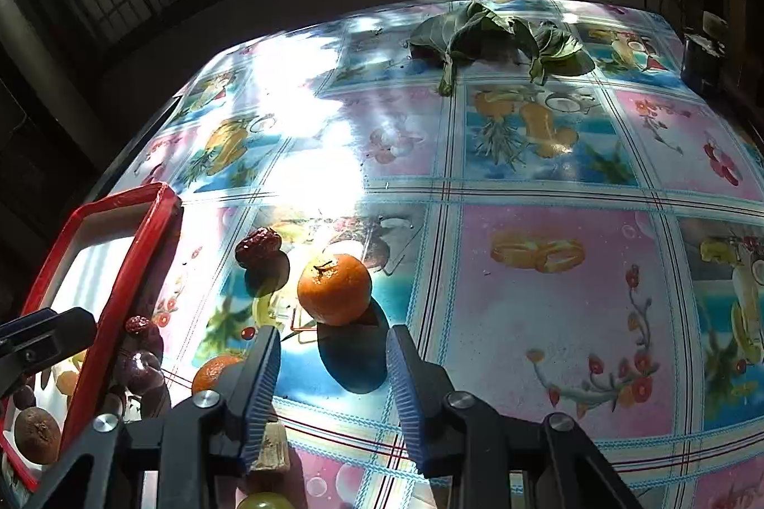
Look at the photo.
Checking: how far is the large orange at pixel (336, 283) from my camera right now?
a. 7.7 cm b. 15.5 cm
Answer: b
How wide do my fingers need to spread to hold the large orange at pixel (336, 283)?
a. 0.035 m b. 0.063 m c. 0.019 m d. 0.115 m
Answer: a
